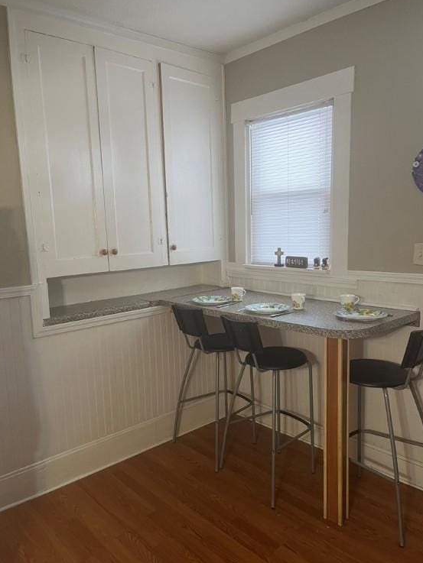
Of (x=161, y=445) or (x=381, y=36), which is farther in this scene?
(x=161, y=445)

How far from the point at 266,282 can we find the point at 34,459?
1748 millimetres

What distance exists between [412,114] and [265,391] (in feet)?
6.37

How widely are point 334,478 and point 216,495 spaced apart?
0.65 meters

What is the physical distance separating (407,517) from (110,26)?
9.92 ft

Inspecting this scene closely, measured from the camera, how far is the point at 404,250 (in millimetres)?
2301

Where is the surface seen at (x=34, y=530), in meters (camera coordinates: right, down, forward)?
(-0.85, 1.19, 2.13)

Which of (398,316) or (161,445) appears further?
(161,445)

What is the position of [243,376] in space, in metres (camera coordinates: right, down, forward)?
(0.23, 0.69, 3.21)

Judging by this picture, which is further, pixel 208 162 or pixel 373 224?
pixel 208 162

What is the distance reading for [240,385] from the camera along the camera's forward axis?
10.8 ft

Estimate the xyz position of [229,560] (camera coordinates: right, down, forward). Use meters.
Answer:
(0.08, 1.19, 1.90)

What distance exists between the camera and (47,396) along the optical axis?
242 centimetres

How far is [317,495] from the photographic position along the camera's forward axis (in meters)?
2.32

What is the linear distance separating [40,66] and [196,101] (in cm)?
104

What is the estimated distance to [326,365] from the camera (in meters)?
2.05

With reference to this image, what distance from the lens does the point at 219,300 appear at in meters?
2.76

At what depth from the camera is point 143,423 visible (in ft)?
9.31

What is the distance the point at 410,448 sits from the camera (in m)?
2.36

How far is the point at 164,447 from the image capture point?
289cm

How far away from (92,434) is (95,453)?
0.38 ft
